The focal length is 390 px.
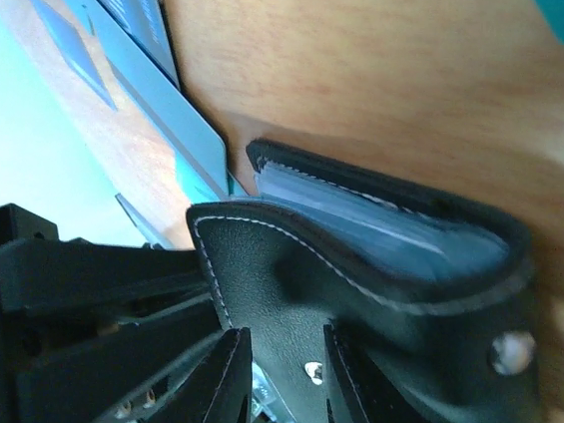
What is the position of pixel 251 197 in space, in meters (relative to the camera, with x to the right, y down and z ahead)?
(-0.007, -0.003, 0.094)

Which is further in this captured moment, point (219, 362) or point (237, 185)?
point (237, 185)

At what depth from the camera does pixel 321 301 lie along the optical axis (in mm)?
86

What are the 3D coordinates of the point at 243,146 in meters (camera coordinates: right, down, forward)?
(-0.011, -0.019, 0.114)

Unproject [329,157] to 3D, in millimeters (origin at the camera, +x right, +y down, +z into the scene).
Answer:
(10, -11, 81)

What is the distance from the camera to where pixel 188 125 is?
13.4 centimetres

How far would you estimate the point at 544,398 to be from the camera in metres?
0.072

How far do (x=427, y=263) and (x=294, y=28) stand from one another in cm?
4.5

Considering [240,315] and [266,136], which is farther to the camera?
[240,315]

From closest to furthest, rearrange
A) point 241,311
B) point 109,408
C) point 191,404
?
1. point 191,404
2. point 109,408
3. point 241,311

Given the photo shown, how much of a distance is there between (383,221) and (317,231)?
1.4 cm

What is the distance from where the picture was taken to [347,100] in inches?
2.60

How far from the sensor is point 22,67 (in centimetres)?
59.8

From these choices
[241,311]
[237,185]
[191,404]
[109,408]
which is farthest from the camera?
[237,185]

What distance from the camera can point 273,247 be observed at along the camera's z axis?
8.8cm

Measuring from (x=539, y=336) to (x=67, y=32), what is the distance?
0.820ft

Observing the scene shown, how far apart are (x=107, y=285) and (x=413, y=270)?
8.5 cm

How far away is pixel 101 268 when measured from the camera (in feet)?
0.367

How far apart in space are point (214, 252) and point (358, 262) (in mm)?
48

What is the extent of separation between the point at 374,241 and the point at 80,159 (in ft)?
2.376

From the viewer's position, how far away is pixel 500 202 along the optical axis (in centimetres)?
5.3

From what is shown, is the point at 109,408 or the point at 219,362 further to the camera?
the point at 109,408

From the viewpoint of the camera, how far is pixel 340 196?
79 millimetres
